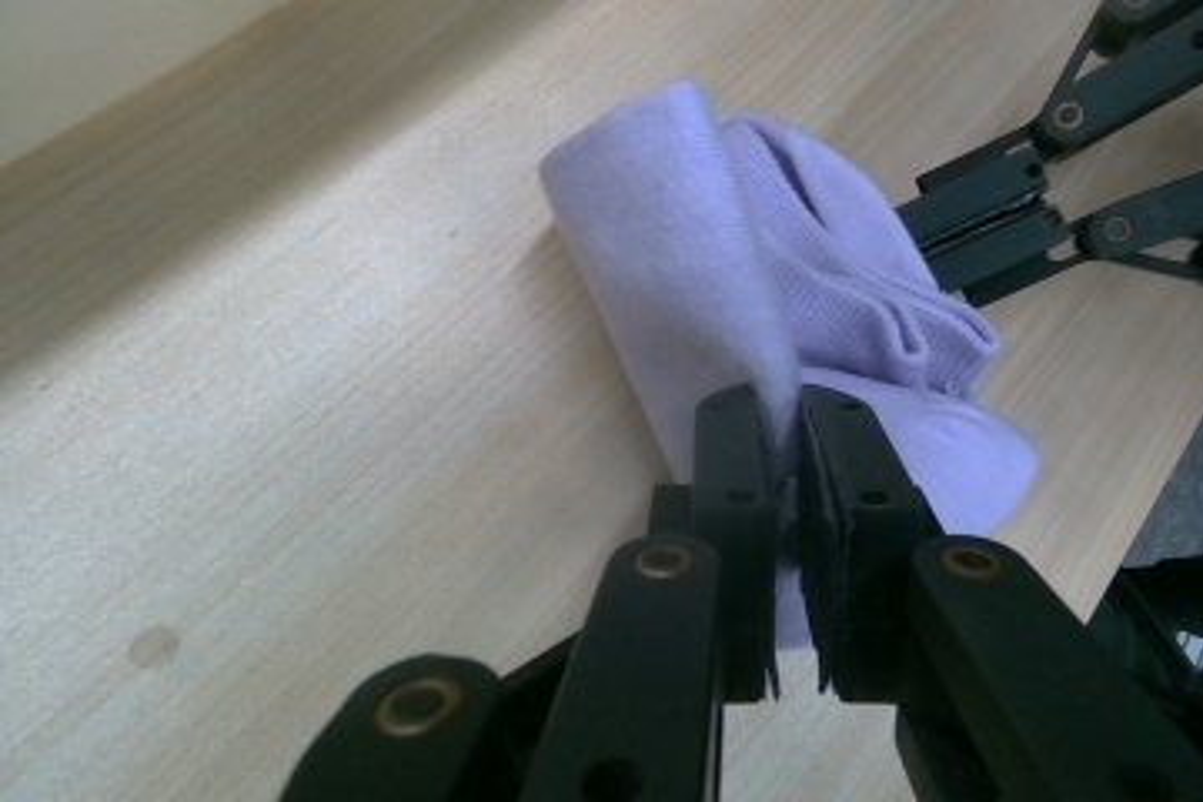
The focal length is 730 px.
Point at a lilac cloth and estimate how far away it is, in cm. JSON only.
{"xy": [753, 272], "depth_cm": 9.8}
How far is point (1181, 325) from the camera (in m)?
0.21
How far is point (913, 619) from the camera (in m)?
0.07
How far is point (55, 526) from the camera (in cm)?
11.0
